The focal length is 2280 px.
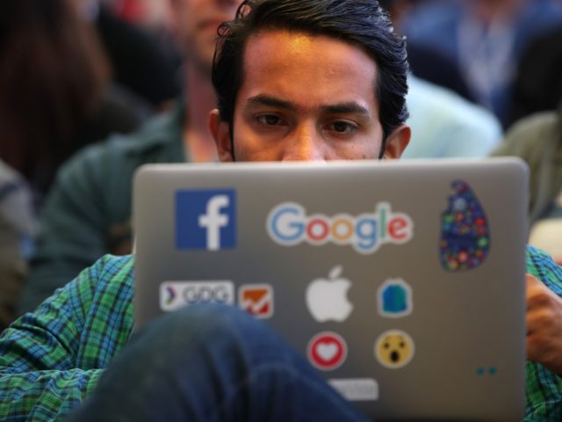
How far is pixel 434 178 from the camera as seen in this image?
3012mm

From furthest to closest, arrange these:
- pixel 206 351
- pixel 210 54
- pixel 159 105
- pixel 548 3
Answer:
1. pixel 548 3
2. pixel 159 105
3. pixel 210 54
4. pixel 206 351

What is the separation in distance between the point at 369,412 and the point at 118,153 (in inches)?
146

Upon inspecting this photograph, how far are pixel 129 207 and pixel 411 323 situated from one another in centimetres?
352

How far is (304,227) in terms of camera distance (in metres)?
3.01

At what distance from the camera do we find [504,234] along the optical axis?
305 centimetres

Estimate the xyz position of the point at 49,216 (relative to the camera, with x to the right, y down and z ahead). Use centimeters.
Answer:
(-68, 2, 666)

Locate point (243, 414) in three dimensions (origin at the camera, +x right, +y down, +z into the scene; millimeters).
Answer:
(-48, 259, 2908)

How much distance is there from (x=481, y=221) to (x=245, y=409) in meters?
0.42

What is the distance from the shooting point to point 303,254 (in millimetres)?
3021

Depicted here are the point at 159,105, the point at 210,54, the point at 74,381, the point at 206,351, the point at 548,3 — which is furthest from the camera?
the point at 548,3

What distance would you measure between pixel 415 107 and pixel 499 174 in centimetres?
411

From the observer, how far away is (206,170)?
117 inches

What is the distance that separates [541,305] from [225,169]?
0.60 meters

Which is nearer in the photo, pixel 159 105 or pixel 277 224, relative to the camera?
pixel 277 224

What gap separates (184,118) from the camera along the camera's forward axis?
7.05 m

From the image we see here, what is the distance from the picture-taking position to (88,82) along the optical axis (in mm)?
8023

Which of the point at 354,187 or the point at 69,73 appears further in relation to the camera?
the point at 69,73

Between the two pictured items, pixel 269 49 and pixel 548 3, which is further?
pixel 548 3

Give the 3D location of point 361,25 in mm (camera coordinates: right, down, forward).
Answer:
(140, -323, 3963)

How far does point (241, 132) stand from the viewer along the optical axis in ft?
13.3

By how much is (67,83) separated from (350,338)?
5030mm

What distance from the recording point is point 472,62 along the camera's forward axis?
1158 centimetres
